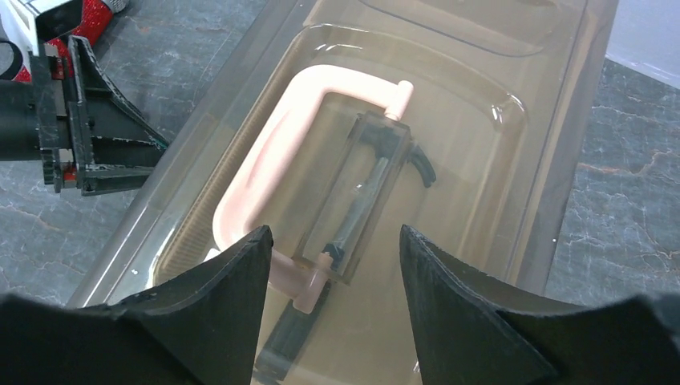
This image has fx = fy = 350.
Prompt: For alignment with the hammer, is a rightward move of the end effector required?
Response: nope

